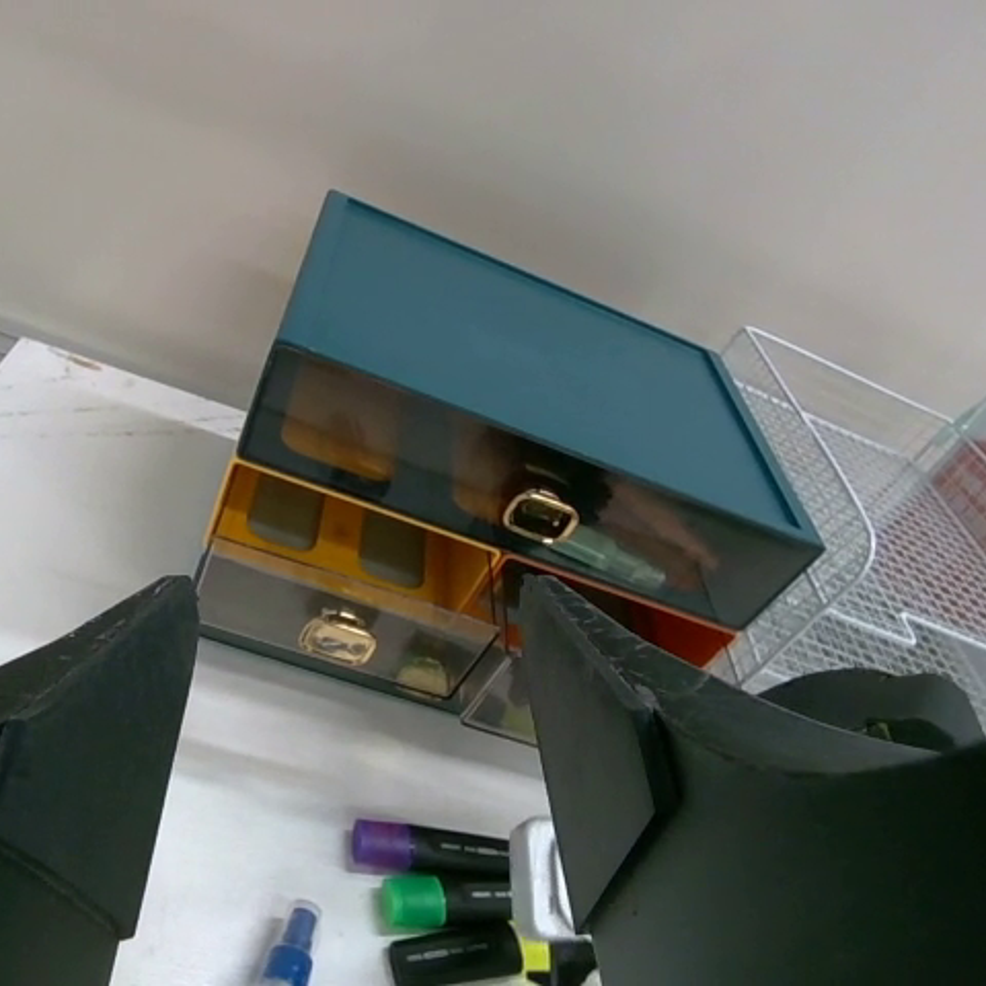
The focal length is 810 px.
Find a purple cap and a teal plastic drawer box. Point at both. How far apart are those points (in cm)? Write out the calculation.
Purple cap: at (381, 843), depth ≈ 45.5 cm
Teal plastic drawer box: at (444, 389), depth ≈ 41.6 cm
Gap across the image ≈ 25.4 cm
Depth gap = 45.5 - 41.6 = 3.9 cm
Distance = √(gap across the image² + depth gap²) = √(25.4² + 3.9²) = 25.7 cm
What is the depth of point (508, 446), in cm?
41.9
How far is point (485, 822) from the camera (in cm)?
51.1
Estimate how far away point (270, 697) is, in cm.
51.9
